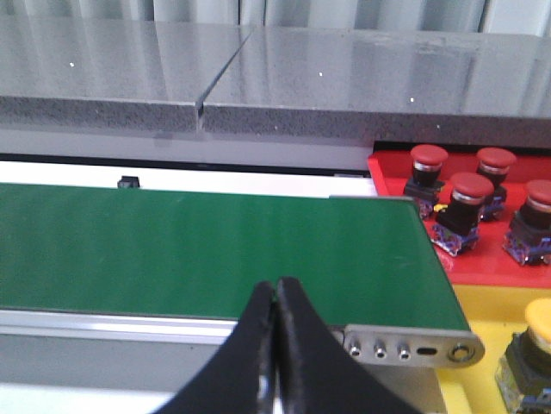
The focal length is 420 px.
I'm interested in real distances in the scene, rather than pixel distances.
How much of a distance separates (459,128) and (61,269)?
447 mm

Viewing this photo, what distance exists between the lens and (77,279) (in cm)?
28.6

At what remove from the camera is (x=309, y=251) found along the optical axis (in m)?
0.32

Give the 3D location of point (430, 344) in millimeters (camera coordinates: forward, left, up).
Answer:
(250, -92, -86)

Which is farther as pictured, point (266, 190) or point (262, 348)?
point (266, 190)

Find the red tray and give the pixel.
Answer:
(482,267)

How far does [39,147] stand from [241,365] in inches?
23.23

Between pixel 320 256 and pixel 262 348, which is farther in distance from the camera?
pixel 320 256

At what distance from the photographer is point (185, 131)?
0.54 meters

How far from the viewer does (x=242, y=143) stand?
0.56 meters

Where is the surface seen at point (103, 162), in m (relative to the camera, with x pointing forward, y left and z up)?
(0.583, 0.231, 0.047)

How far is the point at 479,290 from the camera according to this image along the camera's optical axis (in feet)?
1.13

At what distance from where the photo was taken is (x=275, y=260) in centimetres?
30.6

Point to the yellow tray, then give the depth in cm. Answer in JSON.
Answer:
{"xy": [493, 330], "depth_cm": 34.2}

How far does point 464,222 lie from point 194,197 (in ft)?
0.83

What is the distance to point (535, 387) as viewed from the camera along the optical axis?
0.857 feet

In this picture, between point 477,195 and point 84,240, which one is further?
point 477,195

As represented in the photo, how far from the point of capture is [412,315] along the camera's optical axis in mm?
262

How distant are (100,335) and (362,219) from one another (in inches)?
8.40
